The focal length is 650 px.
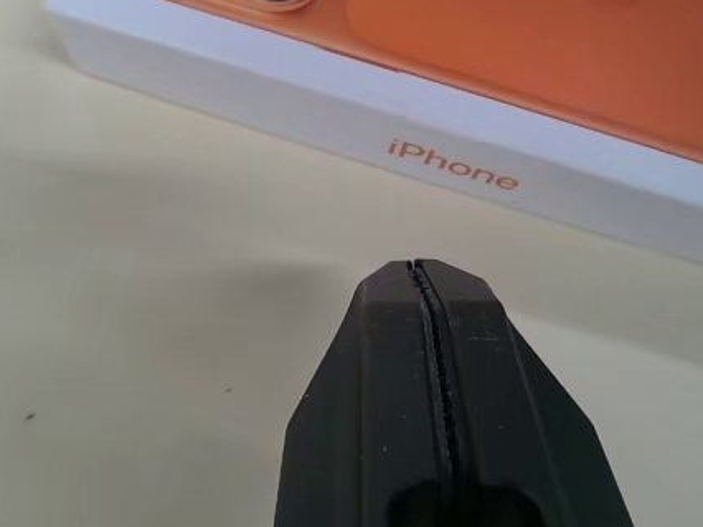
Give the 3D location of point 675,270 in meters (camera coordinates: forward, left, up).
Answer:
(0.145, -0.072, -0.001)

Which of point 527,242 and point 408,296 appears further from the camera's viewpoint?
point 527,242

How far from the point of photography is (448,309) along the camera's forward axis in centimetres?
7.5

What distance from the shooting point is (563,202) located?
136 millimetres

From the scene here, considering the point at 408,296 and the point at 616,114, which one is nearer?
the point at 408,296

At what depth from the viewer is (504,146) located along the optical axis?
12.5cm

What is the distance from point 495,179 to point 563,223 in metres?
0.021

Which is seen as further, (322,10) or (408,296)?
(322,10)

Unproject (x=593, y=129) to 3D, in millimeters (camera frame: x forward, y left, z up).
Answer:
(127, -48, 26)

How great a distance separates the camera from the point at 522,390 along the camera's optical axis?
66 mm

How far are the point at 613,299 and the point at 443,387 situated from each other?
8.6cm

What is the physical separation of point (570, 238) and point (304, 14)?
75 mm

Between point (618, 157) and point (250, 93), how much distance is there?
0.244ft

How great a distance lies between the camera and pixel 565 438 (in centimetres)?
6.4

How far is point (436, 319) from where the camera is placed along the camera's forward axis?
7.5 centimetres

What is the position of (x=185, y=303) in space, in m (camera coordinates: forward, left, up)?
(0.128, 0.032, -0.008)

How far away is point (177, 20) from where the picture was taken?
12.5 cm

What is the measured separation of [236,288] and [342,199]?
0.098ft

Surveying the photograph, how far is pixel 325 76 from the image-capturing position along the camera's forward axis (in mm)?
125

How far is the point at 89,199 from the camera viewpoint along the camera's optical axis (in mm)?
134

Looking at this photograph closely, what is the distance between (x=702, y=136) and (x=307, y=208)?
8.2cm
